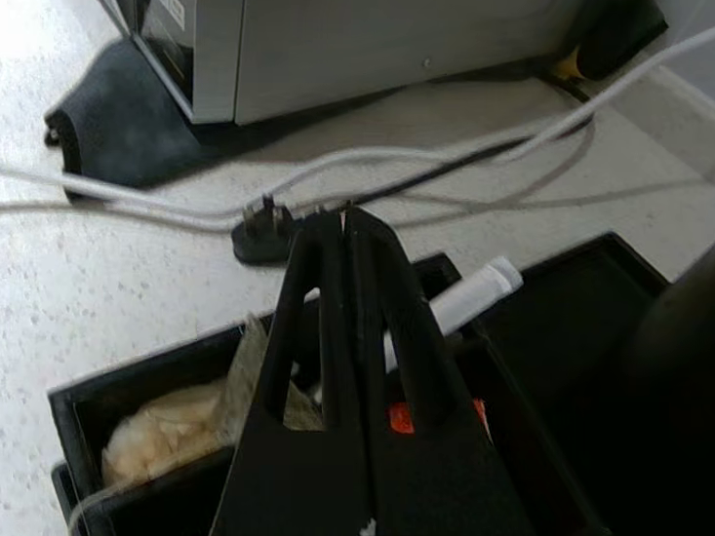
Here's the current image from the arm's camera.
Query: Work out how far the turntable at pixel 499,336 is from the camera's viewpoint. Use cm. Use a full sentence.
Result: I can't tell, because I don't see any turntable.
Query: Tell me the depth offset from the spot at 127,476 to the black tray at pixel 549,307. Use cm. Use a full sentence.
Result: Along the viewing axis, the black tray at pixel 549,307 lies beyond the spot at 127,476 by 18.9 centimetres.
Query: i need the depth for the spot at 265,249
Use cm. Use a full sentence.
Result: The distance from the camera to the spot at 265,249 comes out to 35.3 centimetres.
